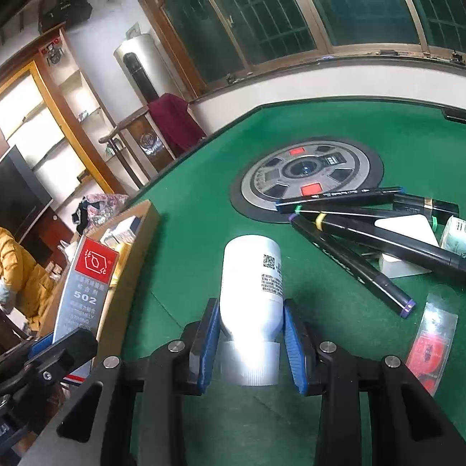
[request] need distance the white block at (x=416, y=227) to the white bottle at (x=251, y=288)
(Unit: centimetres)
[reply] Going straight from the white block at (x=416, y=227) to the white bottle at (x=251, y=288) covers 14.2 centimetres.
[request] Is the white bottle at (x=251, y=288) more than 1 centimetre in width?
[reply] Yes.
